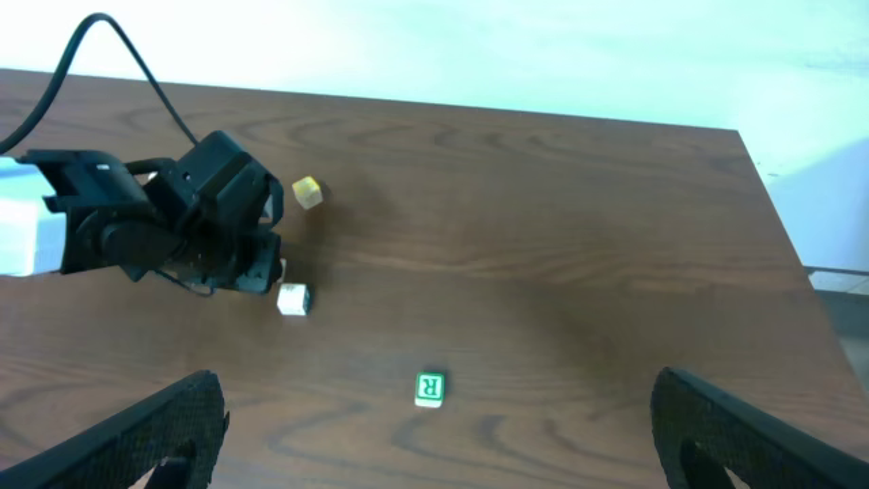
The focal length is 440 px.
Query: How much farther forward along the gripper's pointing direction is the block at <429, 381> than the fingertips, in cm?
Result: 31.2 cm
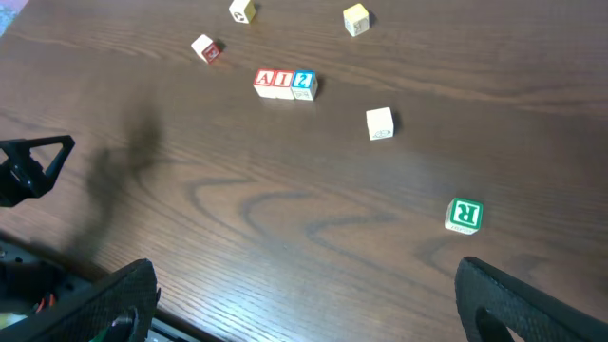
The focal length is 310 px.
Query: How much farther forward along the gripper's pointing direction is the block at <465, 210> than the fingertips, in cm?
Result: 21.3 cm
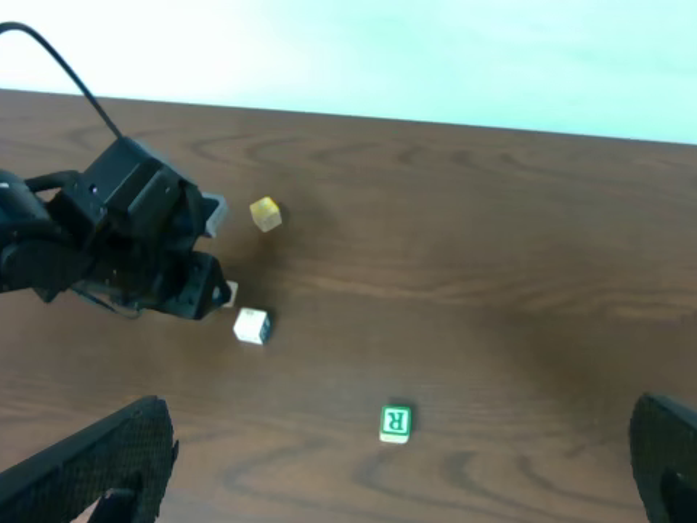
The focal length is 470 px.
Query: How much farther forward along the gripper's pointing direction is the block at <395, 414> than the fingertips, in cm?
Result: 31.1 cm
